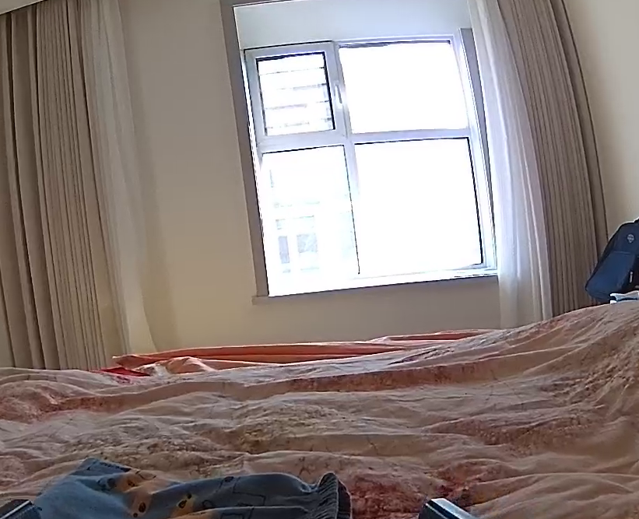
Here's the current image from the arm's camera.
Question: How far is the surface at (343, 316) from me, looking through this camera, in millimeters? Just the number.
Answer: 2979

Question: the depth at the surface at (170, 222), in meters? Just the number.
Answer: 2.987

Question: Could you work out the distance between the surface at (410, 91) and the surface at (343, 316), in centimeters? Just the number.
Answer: 170.4

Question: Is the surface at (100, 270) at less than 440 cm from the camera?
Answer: Yes.

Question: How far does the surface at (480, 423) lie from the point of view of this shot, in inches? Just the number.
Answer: 21.6

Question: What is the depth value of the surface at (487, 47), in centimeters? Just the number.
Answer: 293.7

